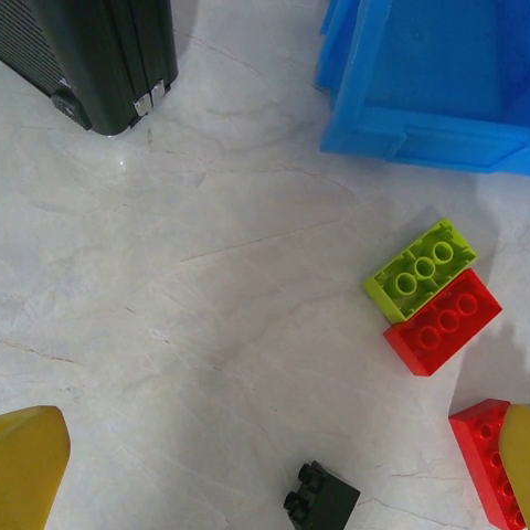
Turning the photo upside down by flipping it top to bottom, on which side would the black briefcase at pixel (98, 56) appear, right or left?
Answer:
Left.
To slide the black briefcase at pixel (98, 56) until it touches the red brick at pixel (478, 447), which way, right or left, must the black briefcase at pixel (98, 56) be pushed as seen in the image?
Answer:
Right.
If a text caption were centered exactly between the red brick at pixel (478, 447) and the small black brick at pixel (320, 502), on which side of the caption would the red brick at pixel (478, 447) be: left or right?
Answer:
Right.
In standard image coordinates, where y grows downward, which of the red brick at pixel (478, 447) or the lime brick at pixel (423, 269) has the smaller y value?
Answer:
The lime brick.
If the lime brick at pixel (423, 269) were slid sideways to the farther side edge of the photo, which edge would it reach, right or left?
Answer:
Left.
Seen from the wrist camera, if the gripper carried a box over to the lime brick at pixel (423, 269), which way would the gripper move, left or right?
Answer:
Right.
